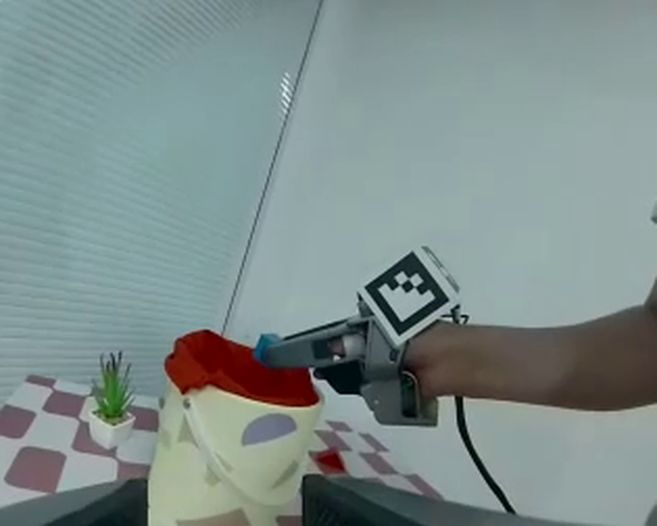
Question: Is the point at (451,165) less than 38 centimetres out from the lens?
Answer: No.

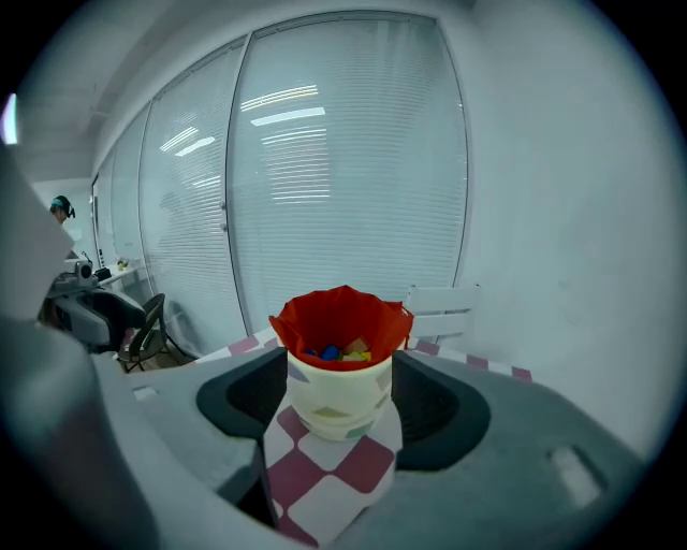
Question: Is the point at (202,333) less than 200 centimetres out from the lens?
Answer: Yes.

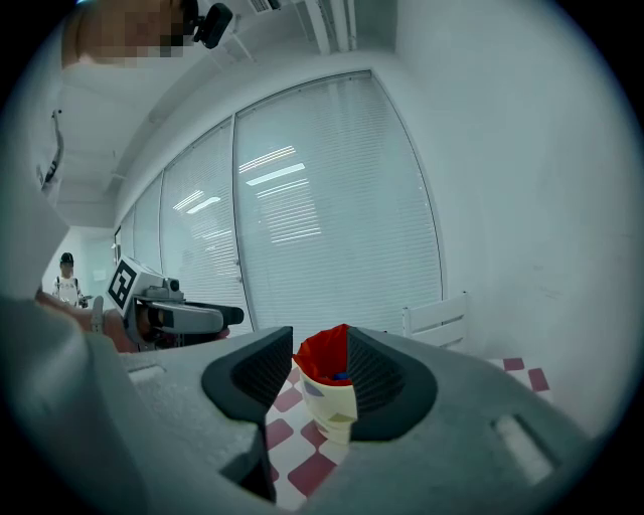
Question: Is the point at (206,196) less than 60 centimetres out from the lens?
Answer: No.

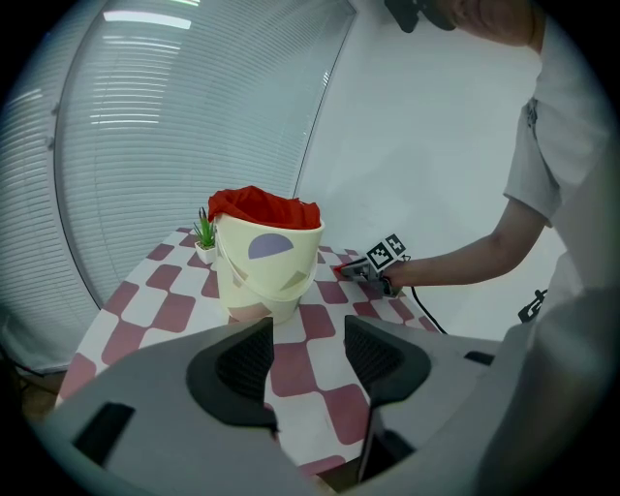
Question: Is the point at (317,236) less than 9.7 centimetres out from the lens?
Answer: No.

